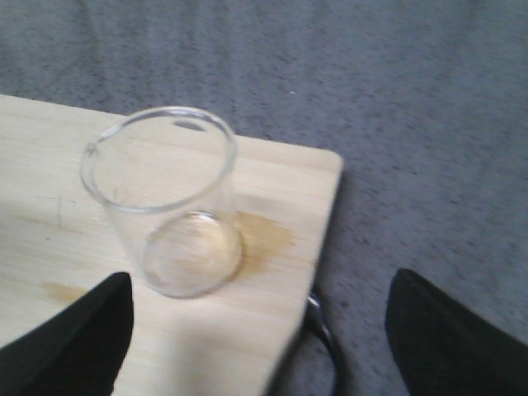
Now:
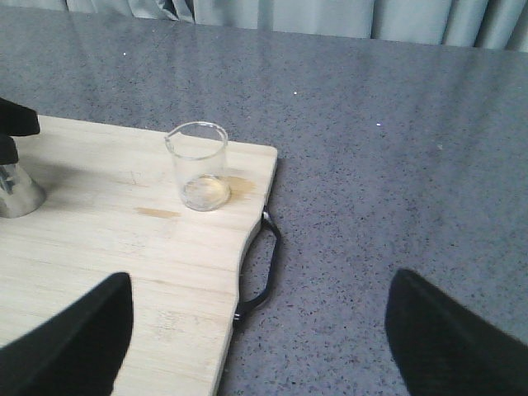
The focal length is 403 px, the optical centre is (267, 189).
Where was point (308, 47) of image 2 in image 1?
out of view
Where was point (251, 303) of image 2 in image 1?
out of view
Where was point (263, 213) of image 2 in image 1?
[308, 303]
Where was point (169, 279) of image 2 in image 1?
out of view
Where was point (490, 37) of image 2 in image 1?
out of view
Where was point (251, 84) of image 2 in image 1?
[297, 38]
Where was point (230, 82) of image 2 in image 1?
[265, 36]
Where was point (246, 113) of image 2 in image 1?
[286, 85]
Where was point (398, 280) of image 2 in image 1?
on the gripper
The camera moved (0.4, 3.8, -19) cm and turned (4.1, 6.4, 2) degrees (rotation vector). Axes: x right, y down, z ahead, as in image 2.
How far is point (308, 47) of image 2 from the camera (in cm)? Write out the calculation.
In image 1: out of view, so can't triangulate
Depth by eye ≈ 63.0 cm
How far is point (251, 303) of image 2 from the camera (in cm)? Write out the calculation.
In image 1: out of view, so can't triangulate
Depth by eye ≈ 29.0 cm
